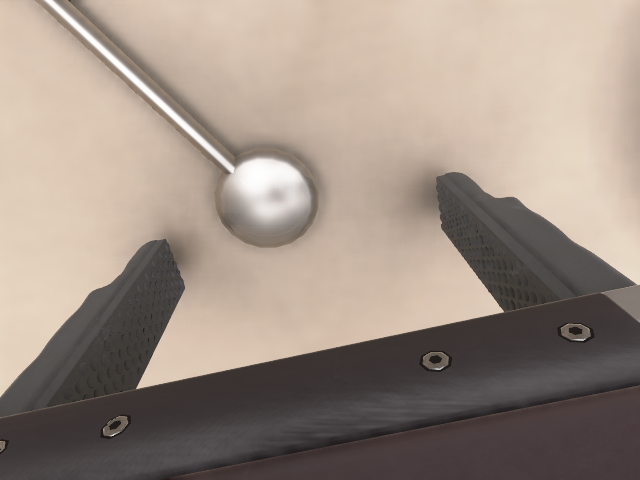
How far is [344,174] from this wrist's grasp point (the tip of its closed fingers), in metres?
0.030

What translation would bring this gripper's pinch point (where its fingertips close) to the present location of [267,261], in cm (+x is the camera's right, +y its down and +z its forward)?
(-1.8, 1.2, 1.9)

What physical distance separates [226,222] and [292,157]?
1.51 inches

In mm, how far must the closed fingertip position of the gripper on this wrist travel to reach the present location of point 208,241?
46

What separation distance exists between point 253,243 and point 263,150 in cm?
4.0

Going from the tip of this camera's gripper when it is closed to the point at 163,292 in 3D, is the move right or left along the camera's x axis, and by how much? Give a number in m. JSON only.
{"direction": "left", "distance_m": 0.053}

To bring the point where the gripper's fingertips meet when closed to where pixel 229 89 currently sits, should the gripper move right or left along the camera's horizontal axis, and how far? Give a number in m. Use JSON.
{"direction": "left", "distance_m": 0.029}

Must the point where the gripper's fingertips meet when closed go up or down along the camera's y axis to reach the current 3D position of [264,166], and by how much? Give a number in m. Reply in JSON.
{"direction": "up", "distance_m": 0.026}

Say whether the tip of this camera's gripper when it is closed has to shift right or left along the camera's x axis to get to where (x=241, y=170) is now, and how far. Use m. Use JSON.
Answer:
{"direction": "left", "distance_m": 0.025}

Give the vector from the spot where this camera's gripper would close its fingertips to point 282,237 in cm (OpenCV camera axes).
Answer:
(-1.0, 0.1, 0.4)

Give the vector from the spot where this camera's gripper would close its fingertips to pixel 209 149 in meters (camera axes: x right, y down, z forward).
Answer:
(-0.037, -0.032, -0.012)

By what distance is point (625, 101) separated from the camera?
0.181 m

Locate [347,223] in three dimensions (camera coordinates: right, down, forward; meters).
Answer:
(0.012, -0.007, 0.198)

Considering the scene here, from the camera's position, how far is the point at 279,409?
0.215ft

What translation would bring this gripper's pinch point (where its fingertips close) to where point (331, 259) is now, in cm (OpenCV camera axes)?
(1.1, 1.1, 2.0)

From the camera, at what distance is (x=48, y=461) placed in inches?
2.62

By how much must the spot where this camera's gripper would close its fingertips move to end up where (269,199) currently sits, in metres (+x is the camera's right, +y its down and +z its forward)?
(-0.014, -0.014, -0.003)

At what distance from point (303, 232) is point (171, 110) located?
0.229ft

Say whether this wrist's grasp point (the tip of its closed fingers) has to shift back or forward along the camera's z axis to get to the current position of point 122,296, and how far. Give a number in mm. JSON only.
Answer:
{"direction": "back", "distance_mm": 44}

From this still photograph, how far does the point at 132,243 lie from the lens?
0.652 ft
